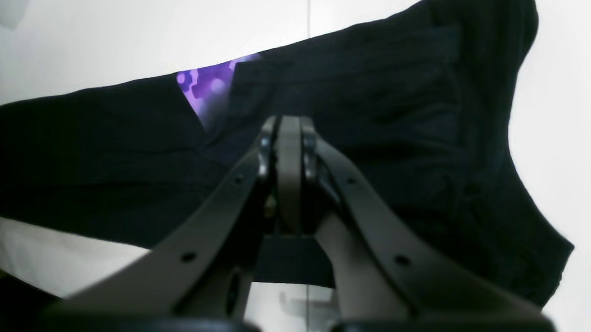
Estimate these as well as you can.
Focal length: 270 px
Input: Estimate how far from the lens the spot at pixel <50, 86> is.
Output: 15.3 inches
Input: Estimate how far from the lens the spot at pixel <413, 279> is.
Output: 2.1 inches
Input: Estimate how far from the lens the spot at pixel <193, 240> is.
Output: 2.5 inches
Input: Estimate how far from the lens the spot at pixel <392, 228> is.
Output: 2.6 inches
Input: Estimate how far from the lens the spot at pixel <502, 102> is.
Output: 8.1 inches
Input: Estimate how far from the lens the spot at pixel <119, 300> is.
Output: 1.9 inches
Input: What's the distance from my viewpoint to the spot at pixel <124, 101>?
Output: 12.3 inches
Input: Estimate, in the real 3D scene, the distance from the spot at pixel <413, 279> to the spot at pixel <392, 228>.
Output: 0.6 inches
